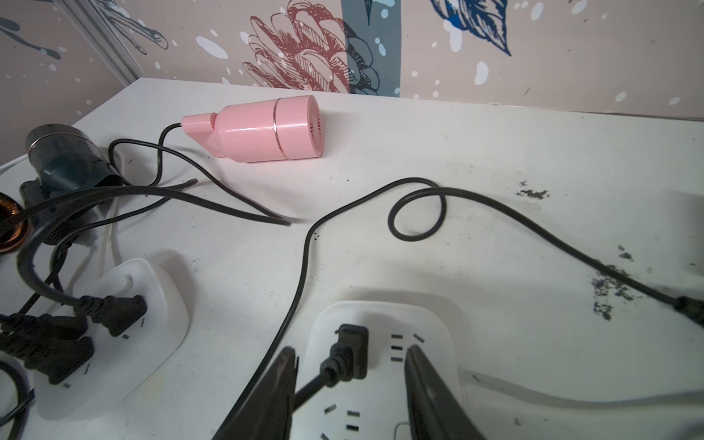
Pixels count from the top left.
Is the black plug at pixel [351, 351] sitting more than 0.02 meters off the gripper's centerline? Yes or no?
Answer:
Yes
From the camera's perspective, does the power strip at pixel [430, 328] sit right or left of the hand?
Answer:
right
